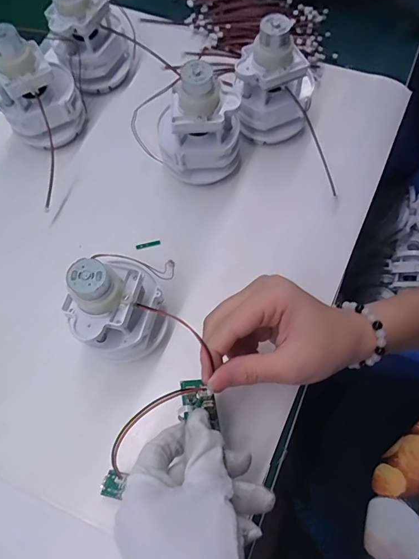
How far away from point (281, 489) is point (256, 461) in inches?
4.84

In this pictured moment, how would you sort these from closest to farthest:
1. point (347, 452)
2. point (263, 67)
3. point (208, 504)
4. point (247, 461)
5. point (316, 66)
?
1. point (208, 504)
2. point (247, 461)
3. point (263, 67)
4. point (347, 452)
5. point (316, 66)

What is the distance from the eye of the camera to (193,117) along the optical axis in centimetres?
31.3

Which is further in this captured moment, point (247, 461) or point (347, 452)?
point (347, 452)

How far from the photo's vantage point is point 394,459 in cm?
32.2

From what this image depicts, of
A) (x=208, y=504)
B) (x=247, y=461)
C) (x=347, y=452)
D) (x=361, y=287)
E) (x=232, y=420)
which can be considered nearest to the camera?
(x=208, y=504)

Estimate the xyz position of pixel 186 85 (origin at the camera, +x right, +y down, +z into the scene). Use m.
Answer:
(-0.016, -0.139, 0.303)

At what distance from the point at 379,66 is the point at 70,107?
1.229 ft

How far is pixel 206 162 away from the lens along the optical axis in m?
0.339

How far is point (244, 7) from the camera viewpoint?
452mm

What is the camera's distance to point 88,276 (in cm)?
22.8

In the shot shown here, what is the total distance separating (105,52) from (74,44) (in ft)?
0.093

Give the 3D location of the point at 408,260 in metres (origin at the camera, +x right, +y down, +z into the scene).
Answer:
(0.339, -0.027, 0.640)

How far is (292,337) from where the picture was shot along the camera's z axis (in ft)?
0.703

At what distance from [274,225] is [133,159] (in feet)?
0.472

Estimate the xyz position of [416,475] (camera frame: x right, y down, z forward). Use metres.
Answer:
(0.188, 0.177, 0.308)

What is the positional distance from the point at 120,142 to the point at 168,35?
0.161m

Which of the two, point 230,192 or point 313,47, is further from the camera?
point 313,47

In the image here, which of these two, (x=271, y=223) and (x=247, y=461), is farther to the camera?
(x=271, y=223)

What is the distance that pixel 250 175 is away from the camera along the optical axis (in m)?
0.368

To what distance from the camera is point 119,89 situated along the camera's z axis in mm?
424

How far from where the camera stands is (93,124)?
402mm

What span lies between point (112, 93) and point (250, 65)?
0.516 feet
